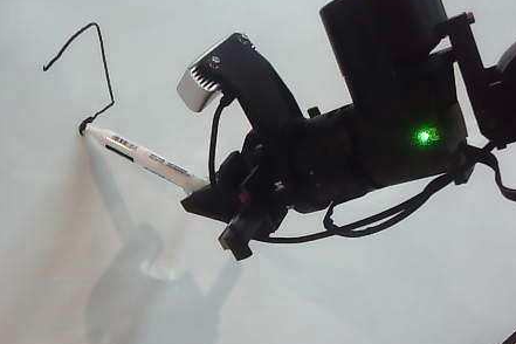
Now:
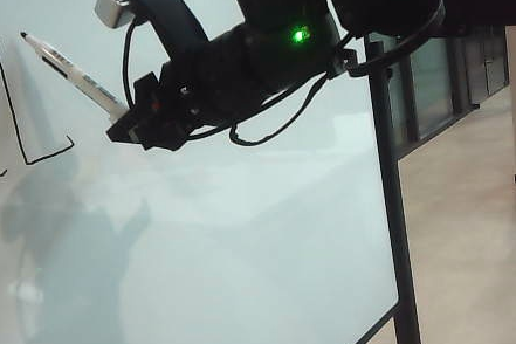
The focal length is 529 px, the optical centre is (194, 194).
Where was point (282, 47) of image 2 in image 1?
moved
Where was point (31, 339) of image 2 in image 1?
[169, 315]
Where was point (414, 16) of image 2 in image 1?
moved
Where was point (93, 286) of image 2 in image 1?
[227, 264]
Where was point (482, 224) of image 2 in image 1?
out of view
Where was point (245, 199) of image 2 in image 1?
hidden
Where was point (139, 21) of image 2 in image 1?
moved
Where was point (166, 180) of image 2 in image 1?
hidden
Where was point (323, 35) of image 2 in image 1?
moved
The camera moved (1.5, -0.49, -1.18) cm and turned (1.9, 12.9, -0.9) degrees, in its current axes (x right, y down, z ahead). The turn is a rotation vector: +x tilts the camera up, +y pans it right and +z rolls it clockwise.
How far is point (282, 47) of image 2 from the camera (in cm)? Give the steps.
Same point in image 1: it moved, so can't triangulate
Depth by eye ~ 34.4 cm
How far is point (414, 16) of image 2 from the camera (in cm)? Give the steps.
Same point in image 1: it moved, so can't triangulate
Depth by eye ~ 30.8 cm
